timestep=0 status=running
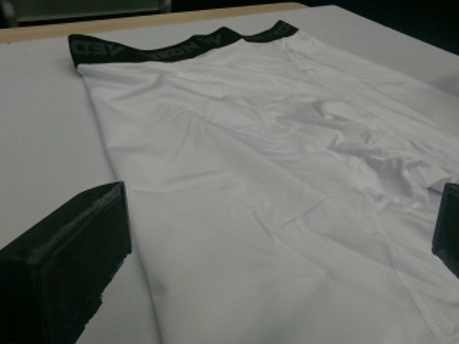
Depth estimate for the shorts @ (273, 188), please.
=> 22 centimetres
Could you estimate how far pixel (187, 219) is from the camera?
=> 19 centimetres
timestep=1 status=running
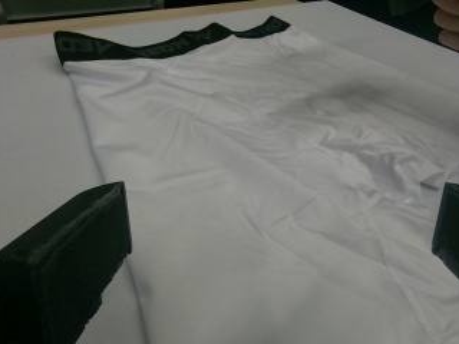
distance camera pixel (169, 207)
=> 20 centimetres
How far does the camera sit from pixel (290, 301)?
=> 16 centimetres
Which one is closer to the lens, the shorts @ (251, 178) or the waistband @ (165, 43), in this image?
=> the shorts
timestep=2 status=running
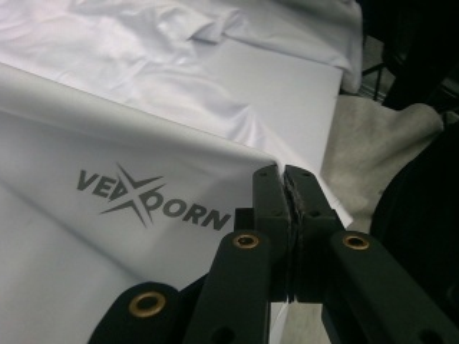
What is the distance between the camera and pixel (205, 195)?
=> 14 centimetres
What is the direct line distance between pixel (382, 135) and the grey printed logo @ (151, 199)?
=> 29 centimetres
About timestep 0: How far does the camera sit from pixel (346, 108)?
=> 32 centimetres
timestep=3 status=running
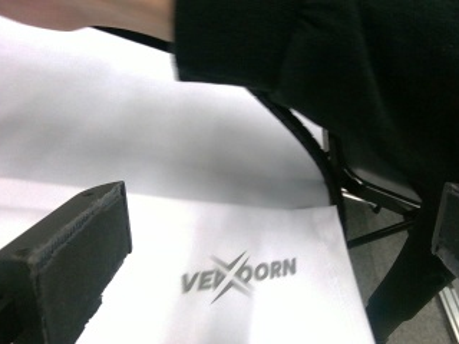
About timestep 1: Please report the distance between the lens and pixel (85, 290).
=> 7 centimetres
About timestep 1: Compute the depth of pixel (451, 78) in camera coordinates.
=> 42 centimetres
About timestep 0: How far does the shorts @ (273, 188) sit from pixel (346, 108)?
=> 15 centimetres
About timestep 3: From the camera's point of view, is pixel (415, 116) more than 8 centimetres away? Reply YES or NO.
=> YES
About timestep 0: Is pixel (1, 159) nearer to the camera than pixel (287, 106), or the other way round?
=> pixel (1, 159)
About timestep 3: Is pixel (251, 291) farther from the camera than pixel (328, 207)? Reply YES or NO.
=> NO
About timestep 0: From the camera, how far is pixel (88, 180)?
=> 21 centimetres
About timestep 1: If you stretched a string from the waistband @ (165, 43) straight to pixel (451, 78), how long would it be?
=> 39 centimetres
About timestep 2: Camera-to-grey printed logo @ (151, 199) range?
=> 14 centimetres
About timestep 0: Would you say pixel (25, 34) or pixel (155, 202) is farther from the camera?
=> pixel (25, 34)
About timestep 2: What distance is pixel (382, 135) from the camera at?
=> 34 centimetres
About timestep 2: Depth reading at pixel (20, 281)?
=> 13 centimetres
